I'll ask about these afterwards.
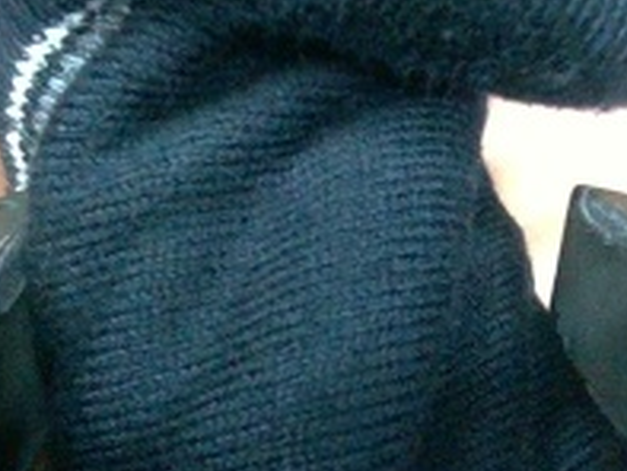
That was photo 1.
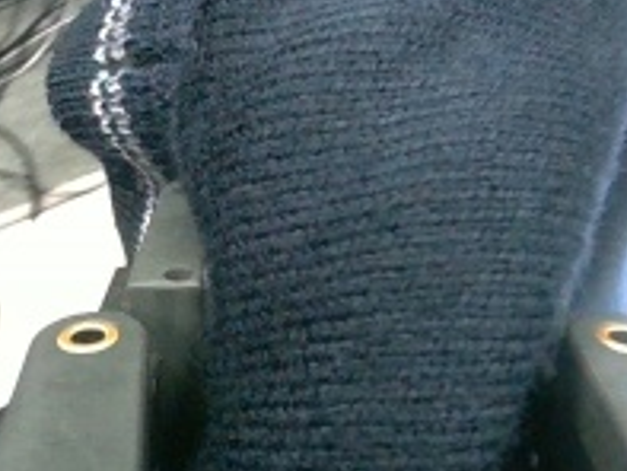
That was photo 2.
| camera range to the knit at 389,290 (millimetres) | 72 |
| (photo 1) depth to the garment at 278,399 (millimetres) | 82 |
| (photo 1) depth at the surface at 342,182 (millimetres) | 89 |
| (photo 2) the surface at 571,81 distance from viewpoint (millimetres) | 79 |
